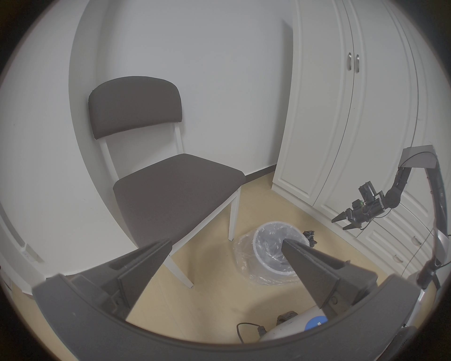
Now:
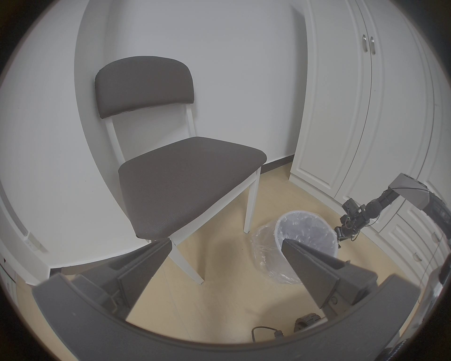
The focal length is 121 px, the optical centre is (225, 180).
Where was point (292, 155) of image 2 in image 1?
[274, 165]
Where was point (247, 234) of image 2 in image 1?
[231, 242]
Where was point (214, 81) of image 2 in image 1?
[201, 99]
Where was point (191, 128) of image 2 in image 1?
[179, 145]
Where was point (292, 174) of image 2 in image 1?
[274, 184]
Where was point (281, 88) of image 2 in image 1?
[266, 103]
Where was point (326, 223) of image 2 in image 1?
[299, 232]
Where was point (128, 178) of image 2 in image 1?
[125, 199]
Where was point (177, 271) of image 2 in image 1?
[169, 277]
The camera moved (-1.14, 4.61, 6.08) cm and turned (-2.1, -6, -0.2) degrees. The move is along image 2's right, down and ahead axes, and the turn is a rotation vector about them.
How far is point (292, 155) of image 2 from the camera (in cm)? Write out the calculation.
Match in image 1: (274, 165)
Lens distortion: too large to triangulate
Depth ≈ 124.1 cm
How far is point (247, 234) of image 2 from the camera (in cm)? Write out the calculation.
Match in image 1: (231, 242)
Lens distortion: small
Without the rotation = (231, 242) rotated by (2.1, 6, 0.2) degrees = (243, 237)
Parallax in x = 243 − 247 = -4 px, too small to triangulate
Depth ≈ 59.4 cm
